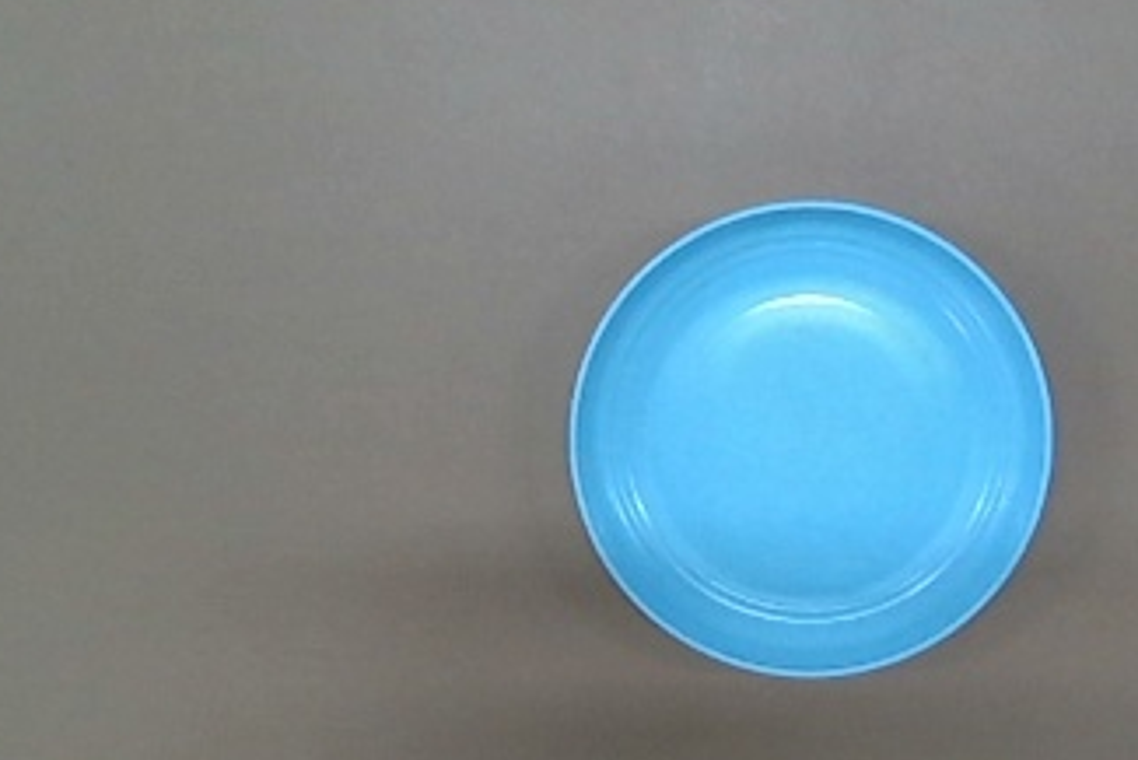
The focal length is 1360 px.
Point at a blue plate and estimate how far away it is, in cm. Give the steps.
Position in the image: (810, 439)
Edges: (641, 610), (980, 270)
Span in the image = sqrt((980 - 641)^2 + (610 - 270)^2) = 480 px
Actual span ≈ 19.7 cm
Distance = focal length * actual span / span in the image = 1360 * 19.7 / 480 = 55.8 cm
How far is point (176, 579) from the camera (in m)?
0.592
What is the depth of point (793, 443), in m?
0.573
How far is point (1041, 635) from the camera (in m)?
0.591
